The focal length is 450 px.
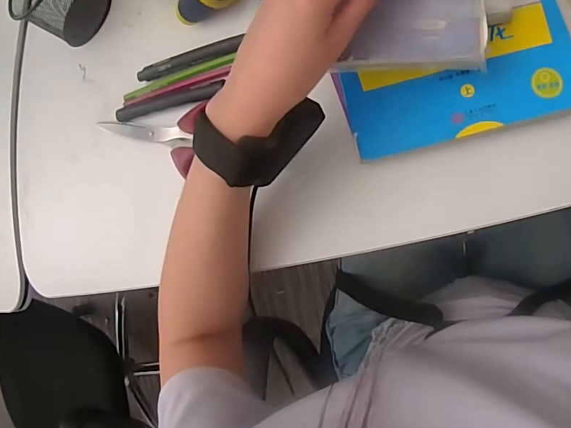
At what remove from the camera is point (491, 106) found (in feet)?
0.93

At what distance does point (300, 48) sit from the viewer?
9.01 inches

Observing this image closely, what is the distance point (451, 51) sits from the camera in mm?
252

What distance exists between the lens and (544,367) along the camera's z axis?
207mm

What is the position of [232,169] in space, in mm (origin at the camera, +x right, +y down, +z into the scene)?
(-31, -25, 258)

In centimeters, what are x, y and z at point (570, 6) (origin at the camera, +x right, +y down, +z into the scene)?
(21.9, -16.7, 27.2)

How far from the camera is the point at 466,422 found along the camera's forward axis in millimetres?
189

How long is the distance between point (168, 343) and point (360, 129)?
22.4 centimetres

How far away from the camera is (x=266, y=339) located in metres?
0.52

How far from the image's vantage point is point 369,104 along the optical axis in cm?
31.8

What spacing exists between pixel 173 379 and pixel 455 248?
0.41 metres

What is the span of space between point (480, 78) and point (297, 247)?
0.19 metres

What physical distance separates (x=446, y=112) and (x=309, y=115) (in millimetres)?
98

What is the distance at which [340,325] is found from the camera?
549 mm

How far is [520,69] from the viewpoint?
27.5 centimetres

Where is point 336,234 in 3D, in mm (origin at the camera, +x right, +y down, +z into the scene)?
(38, 15, 336)
